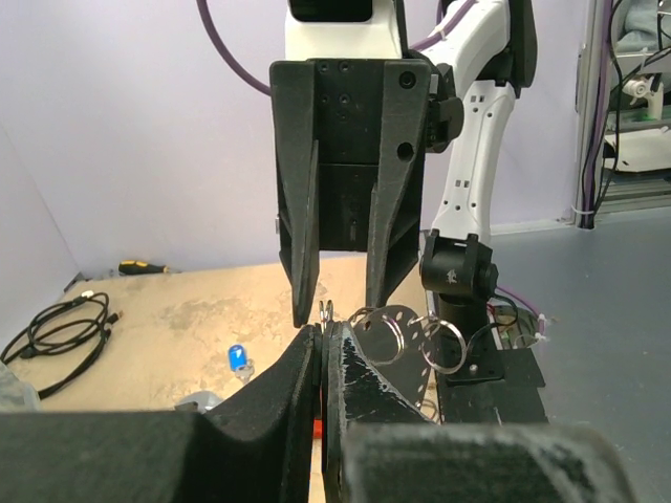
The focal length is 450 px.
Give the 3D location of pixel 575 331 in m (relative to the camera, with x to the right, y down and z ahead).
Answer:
(0.314, 0.105, 0.578)

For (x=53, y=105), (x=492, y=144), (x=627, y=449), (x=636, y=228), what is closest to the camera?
(x=627, y=449)

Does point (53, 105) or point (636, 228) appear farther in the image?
point (53, 105)

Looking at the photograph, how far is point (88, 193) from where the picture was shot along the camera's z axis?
0.912 m

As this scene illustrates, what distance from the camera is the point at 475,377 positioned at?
538mm

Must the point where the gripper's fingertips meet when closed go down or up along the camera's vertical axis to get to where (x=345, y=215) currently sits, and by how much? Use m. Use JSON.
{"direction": "up", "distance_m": 0.045}

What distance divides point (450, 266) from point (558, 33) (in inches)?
17.24

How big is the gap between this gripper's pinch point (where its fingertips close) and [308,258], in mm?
51

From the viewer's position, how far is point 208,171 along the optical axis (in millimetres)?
860

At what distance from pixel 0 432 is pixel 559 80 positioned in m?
0.835

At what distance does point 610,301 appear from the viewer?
0.617 meters

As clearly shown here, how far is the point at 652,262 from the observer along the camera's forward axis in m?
0.674

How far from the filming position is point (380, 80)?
8.44 inches

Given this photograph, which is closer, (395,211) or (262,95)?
(395,211)

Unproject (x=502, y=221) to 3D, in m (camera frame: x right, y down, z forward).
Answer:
(0.318, -0.056, 0.846)

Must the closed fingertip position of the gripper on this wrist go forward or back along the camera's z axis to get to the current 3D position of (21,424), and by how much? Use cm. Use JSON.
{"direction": "back", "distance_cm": 11.2}

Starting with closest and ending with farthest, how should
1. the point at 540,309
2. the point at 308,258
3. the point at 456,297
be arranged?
1. the point at 308,258
2. the point at 456,297
3. the point at 540,309

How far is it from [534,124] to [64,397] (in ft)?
2.766

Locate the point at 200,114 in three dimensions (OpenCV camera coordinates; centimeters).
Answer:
(-23.7, -24.1, 80.5)

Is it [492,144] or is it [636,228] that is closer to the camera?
[492,144]

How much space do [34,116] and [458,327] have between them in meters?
0.834

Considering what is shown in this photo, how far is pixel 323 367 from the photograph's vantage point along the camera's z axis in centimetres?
11.1

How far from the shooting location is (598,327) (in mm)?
578

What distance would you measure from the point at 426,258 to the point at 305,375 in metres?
0.462

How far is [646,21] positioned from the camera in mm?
677

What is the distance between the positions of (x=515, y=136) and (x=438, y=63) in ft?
1.505

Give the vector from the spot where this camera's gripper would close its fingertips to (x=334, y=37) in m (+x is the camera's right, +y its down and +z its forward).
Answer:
(0.002, -0.133, 0.079)
